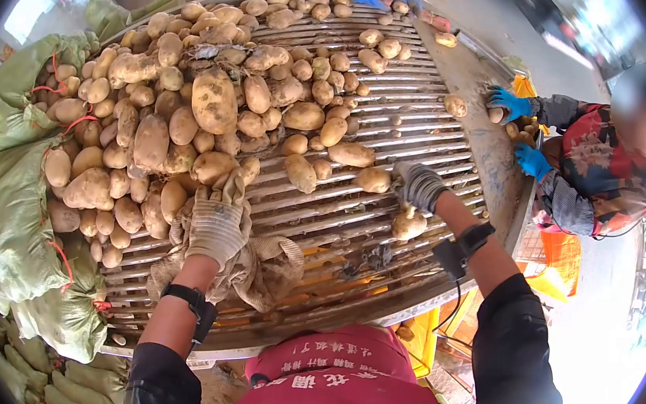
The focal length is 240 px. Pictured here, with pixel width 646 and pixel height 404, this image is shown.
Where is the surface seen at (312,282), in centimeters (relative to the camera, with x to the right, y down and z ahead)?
(-2.1, 16.4, 47.1)

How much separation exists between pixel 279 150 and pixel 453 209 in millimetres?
355

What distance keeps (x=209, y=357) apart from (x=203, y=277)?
22.5 cm

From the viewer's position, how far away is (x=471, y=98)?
60.9 cm

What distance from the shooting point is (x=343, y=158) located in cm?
48.2

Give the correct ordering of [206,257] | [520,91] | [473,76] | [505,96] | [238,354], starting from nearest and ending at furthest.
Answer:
[206,257]
[238,354]
[505,96]
[473,76]
[520,91]

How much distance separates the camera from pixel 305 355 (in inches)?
12.56

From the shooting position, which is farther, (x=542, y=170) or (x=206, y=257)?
(x=542, y=170)

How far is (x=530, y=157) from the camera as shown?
506 millimetres

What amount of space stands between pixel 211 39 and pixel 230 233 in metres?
0.34

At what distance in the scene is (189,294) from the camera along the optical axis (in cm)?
26.4

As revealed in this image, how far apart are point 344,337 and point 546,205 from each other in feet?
2.17

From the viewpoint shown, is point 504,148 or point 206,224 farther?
point 504,148

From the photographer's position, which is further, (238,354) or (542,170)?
(542,170)

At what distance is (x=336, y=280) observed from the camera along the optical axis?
0.48 metres

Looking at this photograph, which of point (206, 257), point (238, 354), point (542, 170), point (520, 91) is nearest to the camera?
point (206, 257)

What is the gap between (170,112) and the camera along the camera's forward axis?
1.128 feet

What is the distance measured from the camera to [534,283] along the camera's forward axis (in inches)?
39.29

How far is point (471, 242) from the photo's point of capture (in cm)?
31.2

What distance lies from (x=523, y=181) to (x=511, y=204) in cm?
13.0

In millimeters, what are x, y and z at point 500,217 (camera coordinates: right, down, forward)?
(502, 42, 543)

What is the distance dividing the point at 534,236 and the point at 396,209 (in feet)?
4.48

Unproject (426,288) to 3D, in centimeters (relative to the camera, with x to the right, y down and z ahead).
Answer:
(24.4, 20.3, 50.2)
